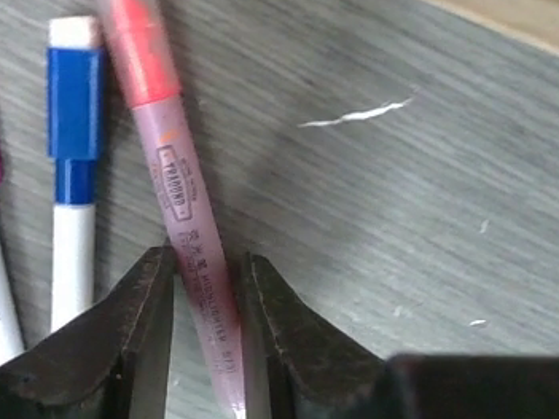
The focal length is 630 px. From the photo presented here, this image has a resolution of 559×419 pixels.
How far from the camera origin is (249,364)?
0.116 meters

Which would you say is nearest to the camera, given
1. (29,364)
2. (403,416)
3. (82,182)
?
(403,416)

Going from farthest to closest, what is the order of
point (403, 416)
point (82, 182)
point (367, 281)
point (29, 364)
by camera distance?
point (367, 281), point (82, 182), point (29, 364), point (403, 416)

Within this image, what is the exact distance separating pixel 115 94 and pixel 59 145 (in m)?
0.019

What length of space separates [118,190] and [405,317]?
0.077 meters

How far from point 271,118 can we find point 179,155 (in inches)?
0.93

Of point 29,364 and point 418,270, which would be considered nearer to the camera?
point 29,364

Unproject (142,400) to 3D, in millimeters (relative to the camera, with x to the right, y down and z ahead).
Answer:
(-19, 26, 85)

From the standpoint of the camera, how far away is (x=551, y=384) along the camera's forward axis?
37mm

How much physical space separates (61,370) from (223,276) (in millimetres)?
73

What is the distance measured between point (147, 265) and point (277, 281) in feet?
0.093

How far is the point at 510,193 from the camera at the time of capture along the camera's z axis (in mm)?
155

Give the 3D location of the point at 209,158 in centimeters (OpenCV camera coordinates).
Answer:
(-1.7, -1.2, 14.6)

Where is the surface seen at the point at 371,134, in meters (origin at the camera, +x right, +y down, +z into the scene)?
(0.021, -0.017, 0.148)

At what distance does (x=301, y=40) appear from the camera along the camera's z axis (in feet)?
0.465

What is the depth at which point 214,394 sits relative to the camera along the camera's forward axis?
16.0cm

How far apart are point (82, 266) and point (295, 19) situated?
0.075 metres

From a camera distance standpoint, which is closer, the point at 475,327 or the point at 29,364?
the point at 29,364

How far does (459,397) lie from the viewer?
0.036 meters

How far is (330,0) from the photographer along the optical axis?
0.461ft

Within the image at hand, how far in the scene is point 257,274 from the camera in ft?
0.411

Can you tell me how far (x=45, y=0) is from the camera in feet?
0.439

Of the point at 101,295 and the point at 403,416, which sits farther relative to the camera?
the point at 101,295
